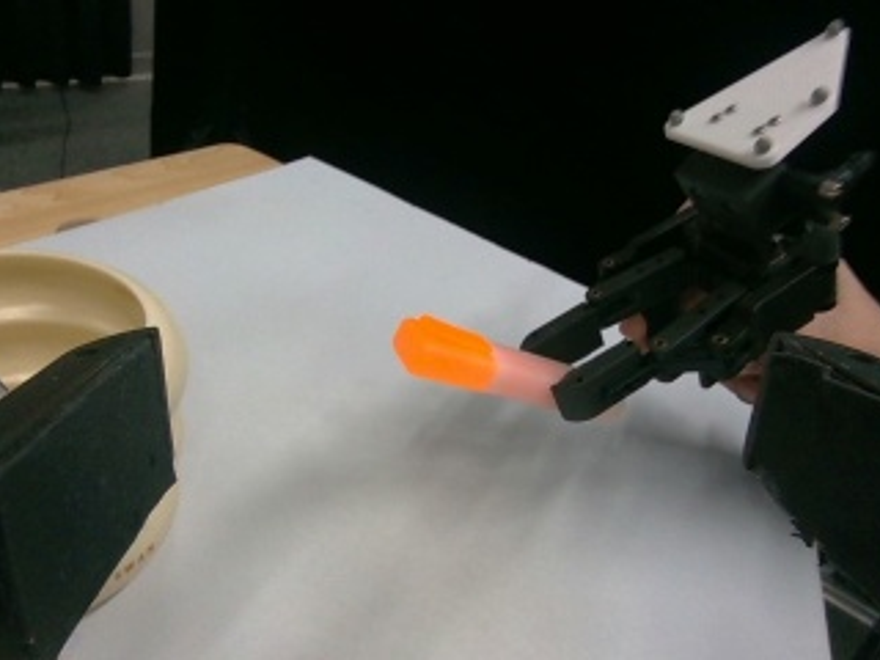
Where would you grab the holder @ 26,331, its right or left side, to pull it out toward the nearest side edge of the image? Answer: left
To tow the holder @ 26,331 toward the nearer side edge of the picture, do you pull it right? Answer: no
